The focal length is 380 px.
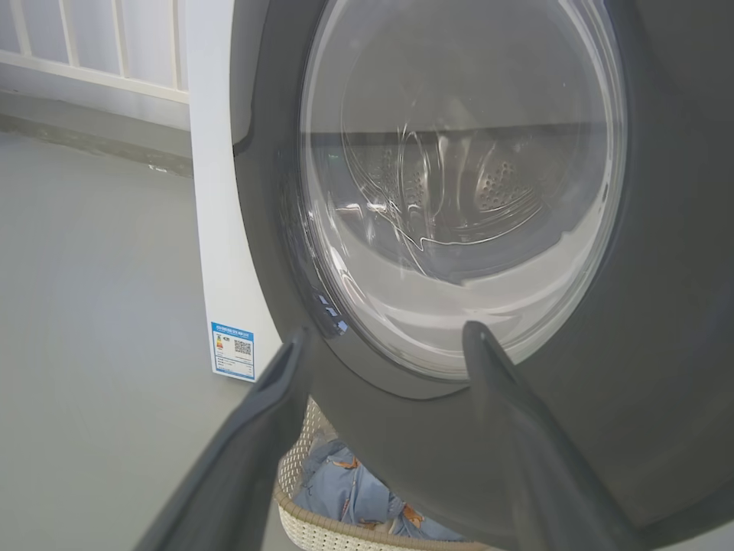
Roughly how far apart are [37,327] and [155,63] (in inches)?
38.05

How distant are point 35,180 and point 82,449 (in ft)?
3.095

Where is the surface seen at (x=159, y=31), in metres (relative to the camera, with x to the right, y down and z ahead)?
(-0.643, -0.756, 1.186)

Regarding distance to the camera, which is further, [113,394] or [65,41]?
[65,41]

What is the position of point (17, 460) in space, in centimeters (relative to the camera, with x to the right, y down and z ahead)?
(-44.1, 23.3, 49.8)

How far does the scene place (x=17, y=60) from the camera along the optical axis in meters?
1.298

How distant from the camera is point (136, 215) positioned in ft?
3.423

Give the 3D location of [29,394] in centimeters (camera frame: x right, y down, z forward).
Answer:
(-48.8, 17.2, 57.4)

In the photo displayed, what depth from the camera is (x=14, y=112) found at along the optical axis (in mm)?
1323

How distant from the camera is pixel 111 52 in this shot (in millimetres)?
1240

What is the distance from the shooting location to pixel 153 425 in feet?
1.873

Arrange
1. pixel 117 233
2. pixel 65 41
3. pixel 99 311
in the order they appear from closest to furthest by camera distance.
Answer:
pixel 99 311, pixel 117 233, pixel 65 41

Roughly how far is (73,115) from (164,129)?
0.322 metres

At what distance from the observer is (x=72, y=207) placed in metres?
1.021

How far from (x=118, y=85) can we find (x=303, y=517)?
148.9cm

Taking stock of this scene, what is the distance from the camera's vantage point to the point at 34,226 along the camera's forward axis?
3.020ft

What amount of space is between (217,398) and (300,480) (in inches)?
8.36

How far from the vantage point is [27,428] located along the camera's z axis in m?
0.534

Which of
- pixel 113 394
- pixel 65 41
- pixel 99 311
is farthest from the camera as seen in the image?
pixel 65 41

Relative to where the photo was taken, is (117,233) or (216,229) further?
(117,233)

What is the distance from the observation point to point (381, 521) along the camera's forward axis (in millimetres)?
459

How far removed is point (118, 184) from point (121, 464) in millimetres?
935

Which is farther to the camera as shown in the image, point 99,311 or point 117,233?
point 117,233
